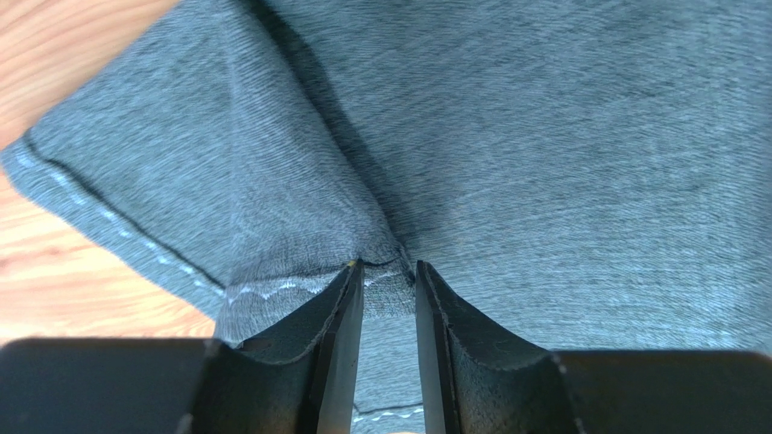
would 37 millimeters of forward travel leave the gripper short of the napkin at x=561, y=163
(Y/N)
N
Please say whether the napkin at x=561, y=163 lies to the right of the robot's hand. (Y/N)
Y
